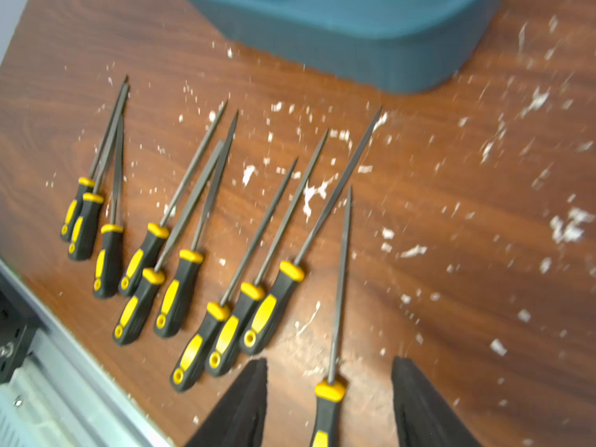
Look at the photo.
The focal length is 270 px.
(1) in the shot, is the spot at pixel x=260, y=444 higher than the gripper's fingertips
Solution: no
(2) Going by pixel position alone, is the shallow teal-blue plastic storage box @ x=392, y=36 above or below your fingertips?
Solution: above
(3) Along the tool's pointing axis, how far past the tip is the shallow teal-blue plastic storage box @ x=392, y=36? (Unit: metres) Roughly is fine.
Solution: 0.08
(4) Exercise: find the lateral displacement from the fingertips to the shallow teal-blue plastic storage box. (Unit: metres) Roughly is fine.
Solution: right by 0.03
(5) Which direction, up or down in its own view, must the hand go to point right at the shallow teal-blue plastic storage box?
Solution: up
